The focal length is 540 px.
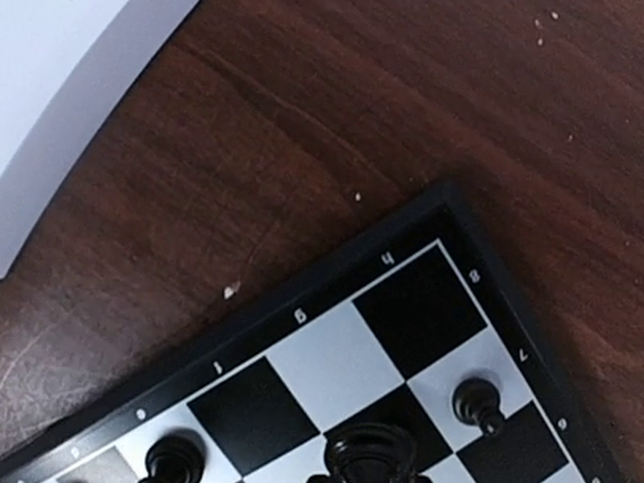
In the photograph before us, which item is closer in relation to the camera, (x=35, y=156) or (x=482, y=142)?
(x=35, y=156)

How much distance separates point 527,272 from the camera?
7.08 inches

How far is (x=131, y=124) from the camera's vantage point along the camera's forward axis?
0.177 m

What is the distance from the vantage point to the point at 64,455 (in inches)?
6.57

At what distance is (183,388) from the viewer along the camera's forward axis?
0.165m

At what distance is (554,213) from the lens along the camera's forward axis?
0.586 feet

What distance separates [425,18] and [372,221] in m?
0.074

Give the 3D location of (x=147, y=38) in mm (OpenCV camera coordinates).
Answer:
(-57, -64, 160)

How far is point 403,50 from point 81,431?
0.172m

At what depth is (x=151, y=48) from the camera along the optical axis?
0.550 feet

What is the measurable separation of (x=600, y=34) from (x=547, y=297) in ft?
0.335

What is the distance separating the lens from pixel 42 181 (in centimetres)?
16.3

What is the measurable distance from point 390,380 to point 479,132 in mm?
88

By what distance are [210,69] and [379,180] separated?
0.226ft

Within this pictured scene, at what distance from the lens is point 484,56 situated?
0.576ft

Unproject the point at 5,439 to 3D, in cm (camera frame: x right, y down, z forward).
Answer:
(-12.8, 8.1, 18.3)

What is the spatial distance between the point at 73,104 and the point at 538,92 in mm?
155

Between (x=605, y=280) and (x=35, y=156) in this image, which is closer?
(x=35, y=156)

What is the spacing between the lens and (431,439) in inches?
6.55

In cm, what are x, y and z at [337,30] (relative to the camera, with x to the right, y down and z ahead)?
(0.5, -7.2, 17.5)
